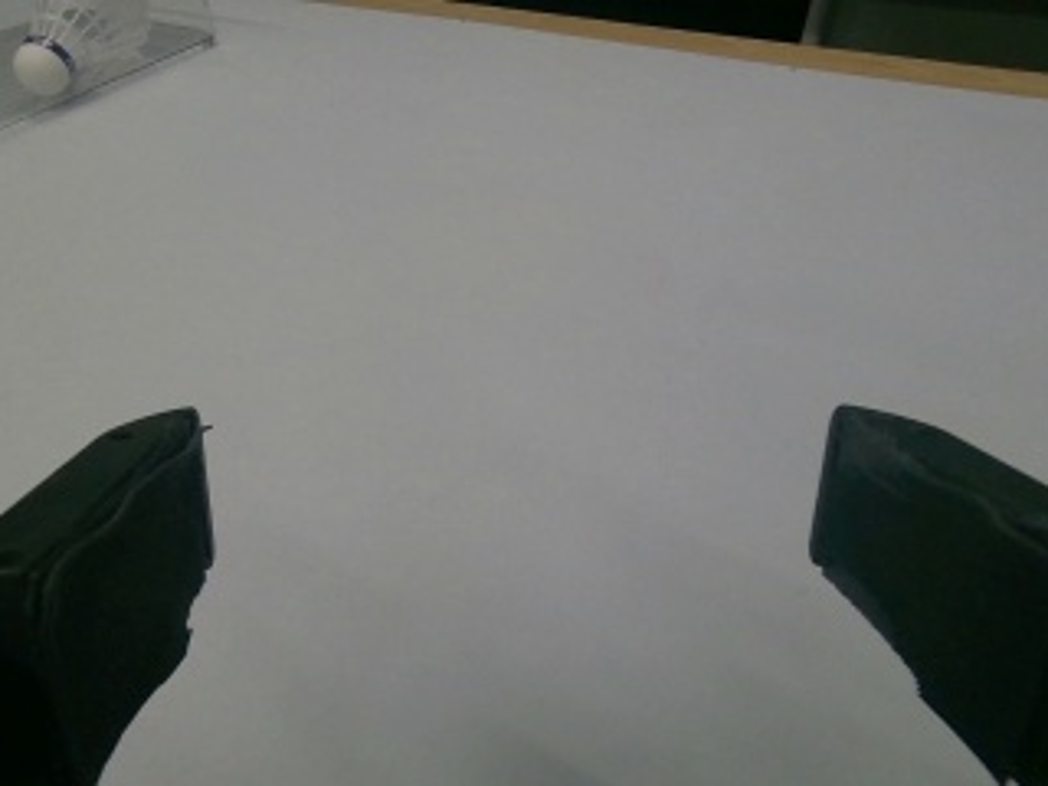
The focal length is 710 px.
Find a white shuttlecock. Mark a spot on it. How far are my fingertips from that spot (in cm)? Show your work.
Where the fingertips would meet: pixel (507, 434), depth: about 11.2 cm
White shuttlecock: pixel (86, 34), depth: about 38.0 cm
Ahead = object depth - fingertip depth = 38.0 - 11.2 = 26.8 cm
Right of the fingertips: about -20.5 cm
Down from the fingertips: about -19.9 cm
Straight-line distance = sqrt(ahead^2 + right^2 + down^2) = sqrt(26.8^2 + (-20.5)^2 + (-19.9)^2) = 39.2 cm
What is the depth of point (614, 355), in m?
0.214
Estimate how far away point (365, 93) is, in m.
0.372
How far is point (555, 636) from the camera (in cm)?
15.0
